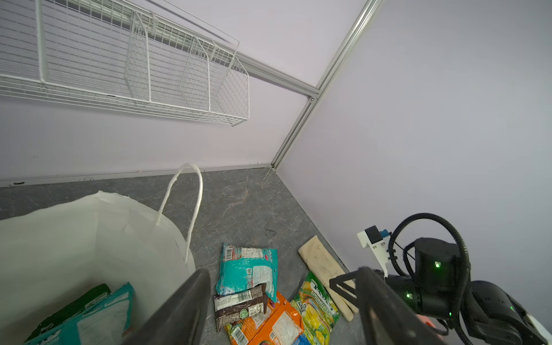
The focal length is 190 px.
### What direction, left or right, puts the gripper in line with the orange packet at (250, 326)?
Options: right | left
left

### How far is the teal packet at (248, 265) from the end effector fingertips?
Options: 81.7 cm | 271.6 cm | 148.9 cm | 44.8 cm
44.8 cm

### What's the camera depth reading for the orange packet at (250, 326)?
Options: 41.3 cm | 141.1 cm | 76.4 cm | 260.7 cm
41.3 cm

